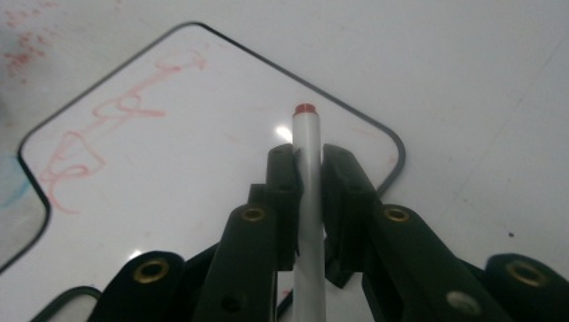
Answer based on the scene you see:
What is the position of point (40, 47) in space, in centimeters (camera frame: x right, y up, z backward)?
(-21.4, 10.0, -25.5)

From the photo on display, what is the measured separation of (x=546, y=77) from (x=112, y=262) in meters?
0.258

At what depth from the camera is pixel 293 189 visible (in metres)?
0.080

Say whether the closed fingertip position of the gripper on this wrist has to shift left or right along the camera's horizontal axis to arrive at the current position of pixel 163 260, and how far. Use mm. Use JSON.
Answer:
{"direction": "left", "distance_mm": 34}

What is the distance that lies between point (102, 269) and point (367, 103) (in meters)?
0.169

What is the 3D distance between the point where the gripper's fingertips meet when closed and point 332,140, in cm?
5.6

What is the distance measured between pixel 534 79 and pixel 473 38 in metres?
0.045

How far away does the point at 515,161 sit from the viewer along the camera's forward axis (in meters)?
0.145

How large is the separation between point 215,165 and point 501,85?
0.563ft

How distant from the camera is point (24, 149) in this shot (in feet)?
0.636

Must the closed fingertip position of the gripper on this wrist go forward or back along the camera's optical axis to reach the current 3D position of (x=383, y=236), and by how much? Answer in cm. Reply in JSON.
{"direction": "back", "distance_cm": 4.7}

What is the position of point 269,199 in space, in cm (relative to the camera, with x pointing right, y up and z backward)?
(-0.4, -1.0, -7.9)

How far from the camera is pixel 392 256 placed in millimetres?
60

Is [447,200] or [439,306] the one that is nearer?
[439,306]

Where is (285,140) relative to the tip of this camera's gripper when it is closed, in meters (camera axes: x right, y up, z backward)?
(-0.008, 0.018, -0.055)

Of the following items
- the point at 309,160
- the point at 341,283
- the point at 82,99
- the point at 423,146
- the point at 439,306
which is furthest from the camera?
the point at 82,99

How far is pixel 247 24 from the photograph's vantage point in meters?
0.229

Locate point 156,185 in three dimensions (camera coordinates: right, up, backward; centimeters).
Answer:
(-7.2, -1.4, -16.4)

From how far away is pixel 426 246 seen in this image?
6.1 centimetres

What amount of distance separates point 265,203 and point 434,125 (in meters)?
0.125

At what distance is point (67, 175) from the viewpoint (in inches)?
6.98

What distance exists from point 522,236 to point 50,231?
0.237m

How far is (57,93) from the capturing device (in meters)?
0.222

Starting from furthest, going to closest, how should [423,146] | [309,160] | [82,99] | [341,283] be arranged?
[82,99], [423,146], [341,283], [309,160]

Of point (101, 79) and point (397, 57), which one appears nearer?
point (397, 57)

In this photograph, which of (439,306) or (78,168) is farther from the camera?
(78,168)

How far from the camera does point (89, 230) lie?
15.7 centimetres
